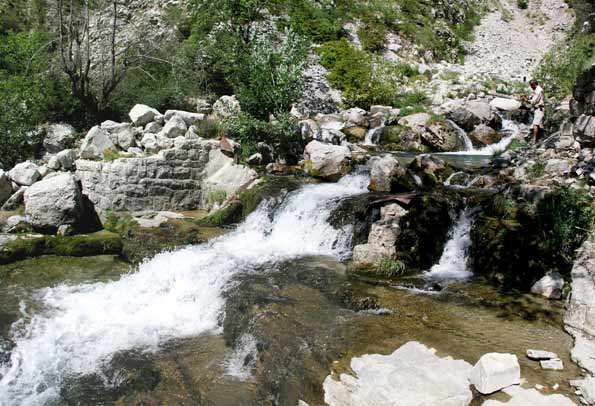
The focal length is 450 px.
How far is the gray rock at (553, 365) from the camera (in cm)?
442.6
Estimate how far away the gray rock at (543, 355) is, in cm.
456.6
